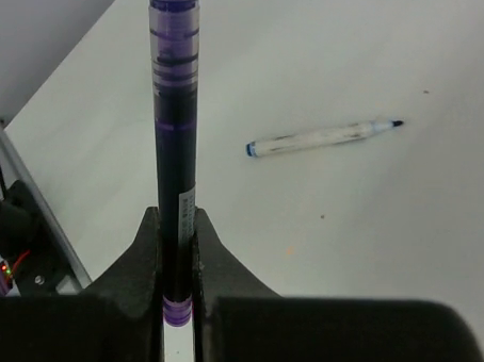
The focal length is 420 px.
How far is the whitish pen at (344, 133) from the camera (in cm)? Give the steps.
Actual span ≈ 14.0 cm
Endpoints: (245, 150), (404, 124)
Span in the image = √((404 − 245)² + (150 − 124)²) = 161 px
Distance from the camera = focal length × actual span / span in the image = 420 × 14.0 / 161 = 36.5 cm
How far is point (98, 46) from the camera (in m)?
0.675
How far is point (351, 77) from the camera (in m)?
0.394
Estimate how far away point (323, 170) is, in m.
0.366
